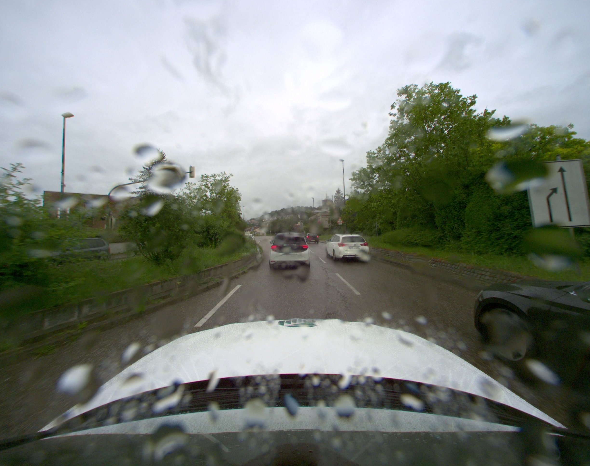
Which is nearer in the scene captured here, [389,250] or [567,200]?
[567,200]

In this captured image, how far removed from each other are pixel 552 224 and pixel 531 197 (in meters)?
0.77

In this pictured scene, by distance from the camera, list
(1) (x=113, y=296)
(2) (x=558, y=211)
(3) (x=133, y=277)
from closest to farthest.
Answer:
(1) (x=113, y=296) → (3) (x=133, y=277) → (2) (x=558, y=211)

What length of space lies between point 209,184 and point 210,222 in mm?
44066

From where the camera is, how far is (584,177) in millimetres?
6810

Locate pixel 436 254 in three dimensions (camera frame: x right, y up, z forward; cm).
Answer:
(589, -87, 984)

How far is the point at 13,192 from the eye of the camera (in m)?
3.55

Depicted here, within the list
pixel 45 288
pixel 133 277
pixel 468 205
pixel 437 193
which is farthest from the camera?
pixel 437 193

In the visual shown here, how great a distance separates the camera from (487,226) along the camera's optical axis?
8563mm

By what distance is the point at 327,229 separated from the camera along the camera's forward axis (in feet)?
223

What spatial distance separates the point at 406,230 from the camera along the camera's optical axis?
15172 millimetres

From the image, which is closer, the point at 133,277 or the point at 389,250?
the point at 133,277

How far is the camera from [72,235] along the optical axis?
13.1ft

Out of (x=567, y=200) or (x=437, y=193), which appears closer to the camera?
(x=567, y=200)

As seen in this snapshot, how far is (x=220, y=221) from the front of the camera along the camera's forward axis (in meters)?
12.7

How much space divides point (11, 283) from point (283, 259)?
704 cm

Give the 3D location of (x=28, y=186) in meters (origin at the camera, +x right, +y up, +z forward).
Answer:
(-4.24, 0.73, 3.69)

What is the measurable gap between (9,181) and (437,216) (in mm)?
13894

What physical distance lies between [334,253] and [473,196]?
6.52 meters

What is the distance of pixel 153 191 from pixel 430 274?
52173 mm

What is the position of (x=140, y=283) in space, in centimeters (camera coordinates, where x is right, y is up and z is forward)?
(-328, -106, 496)

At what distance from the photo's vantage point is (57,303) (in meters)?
3.54

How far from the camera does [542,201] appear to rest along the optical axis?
5.61 metres
